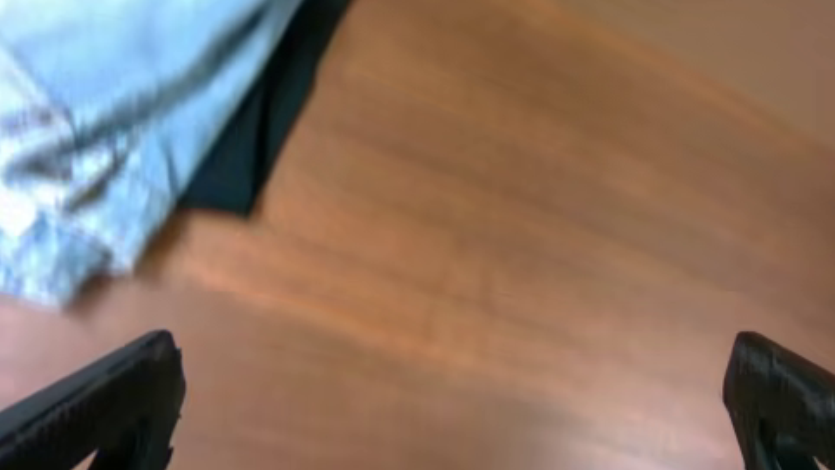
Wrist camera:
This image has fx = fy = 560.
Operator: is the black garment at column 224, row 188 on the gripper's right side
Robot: No
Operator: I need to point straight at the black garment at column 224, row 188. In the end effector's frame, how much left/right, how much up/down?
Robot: The gripper should go 0.150 metres to the left and 0.102 metres down.
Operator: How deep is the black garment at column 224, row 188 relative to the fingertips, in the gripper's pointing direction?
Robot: Around 0.244 metres to go.
